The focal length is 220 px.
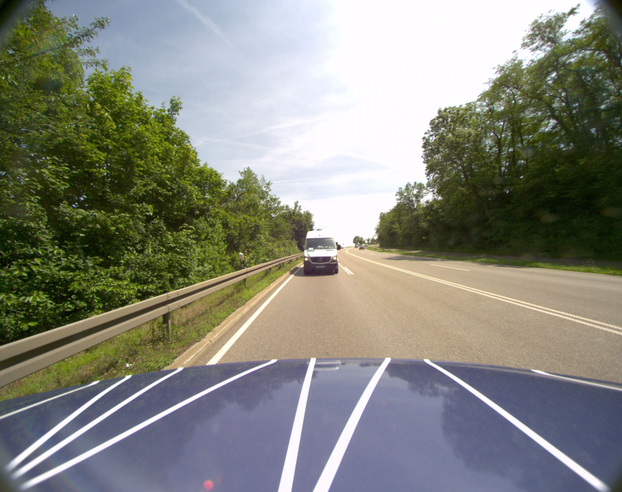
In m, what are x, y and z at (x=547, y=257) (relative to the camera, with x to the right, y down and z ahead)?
(20.16, 0.98, 18.55)

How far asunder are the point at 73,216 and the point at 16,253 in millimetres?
1384

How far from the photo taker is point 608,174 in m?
15.0

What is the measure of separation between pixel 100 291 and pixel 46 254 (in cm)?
111

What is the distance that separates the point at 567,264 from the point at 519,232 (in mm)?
8580

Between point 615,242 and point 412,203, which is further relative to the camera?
point 412,203

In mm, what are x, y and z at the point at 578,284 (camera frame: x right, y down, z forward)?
(9804, 1412, 7951)

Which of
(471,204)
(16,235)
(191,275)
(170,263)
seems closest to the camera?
(16,235)

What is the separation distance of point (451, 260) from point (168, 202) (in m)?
21.5

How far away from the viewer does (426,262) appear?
19283 mm

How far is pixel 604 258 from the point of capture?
14.9 metres

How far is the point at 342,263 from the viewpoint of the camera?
2025 cm

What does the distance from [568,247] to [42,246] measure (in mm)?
28603

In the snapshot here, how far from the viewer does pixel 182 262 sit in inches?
276

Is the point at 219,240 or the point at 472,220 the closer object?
the point at 219,240

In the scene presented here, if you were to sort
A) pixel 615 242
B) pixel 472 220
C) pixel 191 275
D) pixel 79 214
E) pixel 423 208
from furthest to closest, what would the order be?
pixel 423 208
pixel 472 220
pixel 615 242
pixel 191 275
pixel 79 214

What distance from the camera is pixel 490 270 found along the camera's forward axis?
12499 millimetres

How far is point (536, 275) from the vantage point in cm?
1020

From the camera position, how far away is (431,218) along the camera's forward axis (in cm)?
4052

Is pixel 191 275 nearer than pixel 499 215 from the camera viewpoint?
Yes

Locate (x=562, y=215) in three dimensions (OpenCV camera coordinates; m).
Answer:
(21.11, -2.51, 18.32)

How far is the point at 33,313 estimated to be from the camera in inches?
148

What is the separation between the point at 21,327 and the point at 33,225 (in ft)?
6.33
